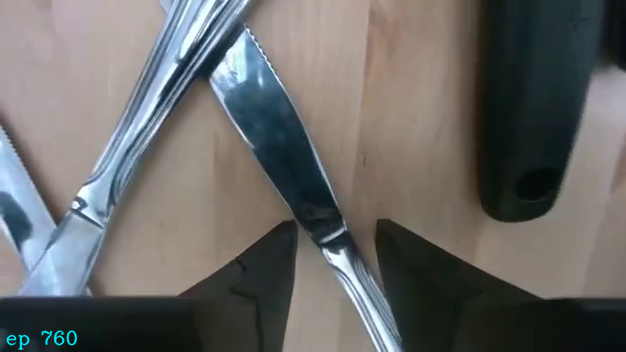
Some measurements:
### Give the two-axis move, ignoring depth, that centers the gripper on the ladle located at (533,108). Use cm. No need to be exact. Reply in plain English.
The sideways and vertical offset from the gripper's axis to the ladle located at (533,108) is 5 centimeters right and 4 centimeters up.

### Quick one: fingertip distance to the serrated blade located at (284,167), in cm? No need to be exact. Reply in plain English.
Straight-line range from the fingertips to the serrated blade located at (284,167): 3 centimeters.

